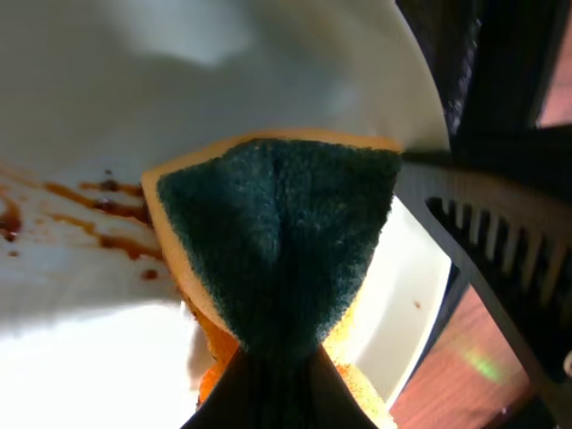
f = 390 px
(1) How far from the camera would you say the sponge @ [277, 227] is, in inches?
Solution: approximately 2.9 inches
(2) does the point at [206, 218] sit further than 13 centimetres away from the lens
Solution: no
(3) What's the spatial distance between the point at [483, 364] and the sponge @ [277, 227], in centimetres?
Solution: approximately 19.8 centimetres
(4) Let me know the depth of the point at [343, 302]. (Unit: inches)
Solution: approximately 3.0 inches
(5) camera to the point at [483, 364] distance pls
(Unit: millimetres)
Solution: approximately 215 millimetres
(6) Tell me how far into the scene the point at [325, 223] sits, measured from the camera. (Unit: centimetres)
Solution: approximately 7.4 centimetres
